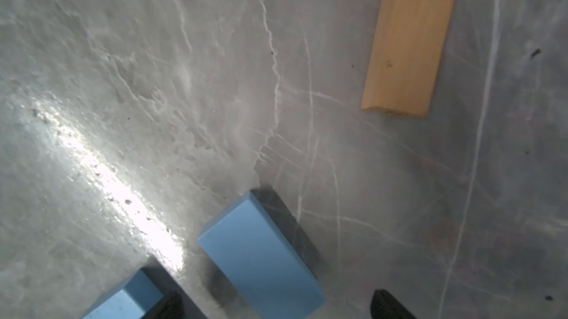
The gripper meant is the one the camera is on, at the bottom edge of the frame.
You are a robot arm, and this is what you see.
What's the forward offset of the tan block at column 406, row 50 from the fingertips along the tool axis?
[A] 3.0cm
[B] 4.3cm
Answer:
B
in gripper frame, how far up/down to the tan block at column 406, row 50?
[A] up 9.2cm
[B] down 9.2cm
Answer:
A
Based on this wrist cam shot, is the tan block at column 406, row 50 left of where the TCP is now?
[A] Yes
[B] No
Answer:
B
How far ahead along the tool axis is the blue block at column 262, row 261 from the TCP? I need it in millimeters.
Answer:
9mm.
